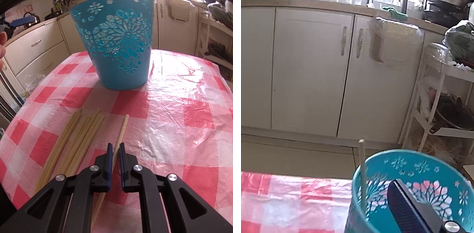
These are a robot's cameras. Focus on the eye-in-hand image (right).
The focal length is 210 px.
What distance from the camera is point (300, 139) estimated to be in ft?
3.90

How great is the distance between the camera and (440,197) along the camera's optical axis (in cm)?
22.3

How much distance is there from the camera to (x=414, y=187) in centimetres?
24.4

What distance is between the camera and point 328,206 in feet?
1.08

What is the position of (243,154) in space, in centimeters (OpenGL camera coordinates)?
(-59.0, -20.0, -100.1)

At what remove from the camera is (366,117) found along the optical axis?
1163 mm

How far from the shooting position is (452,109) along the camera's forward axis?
1.06 m

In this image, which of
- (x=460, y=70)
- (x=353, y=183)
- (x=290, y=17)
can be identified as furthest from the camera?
(x=290, y=17)

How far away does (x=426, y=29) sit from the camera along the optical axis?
995mm

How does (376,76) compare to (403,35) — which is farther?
(376,76)

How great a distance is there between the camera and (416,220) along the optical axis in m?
0.09

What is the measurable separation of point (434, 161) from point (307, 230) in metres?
0.20

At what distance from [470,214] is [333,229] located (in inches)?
7.93

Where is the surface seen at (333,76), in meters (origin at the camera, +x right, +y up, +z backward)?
(-0.115, 0.199, -1.041)

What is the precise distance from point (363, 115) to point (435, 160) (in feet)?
3.05

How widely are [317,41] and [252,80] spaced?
0.39 meters

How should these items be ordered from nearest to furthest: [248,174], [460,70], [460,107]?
[248,174]
[460,70]
[460,107]

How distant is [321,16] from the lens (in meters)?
0.91

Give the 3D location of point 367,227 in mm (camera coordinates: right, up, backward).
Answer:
(11, -79, -141)

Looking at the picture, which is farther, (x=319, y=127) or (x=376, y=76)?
(x=319, y=127)

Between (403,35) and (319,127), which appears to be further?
(319,127)

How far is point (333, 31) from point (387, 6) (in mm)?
732

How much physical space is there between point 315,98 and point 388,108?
39.5 centimetres
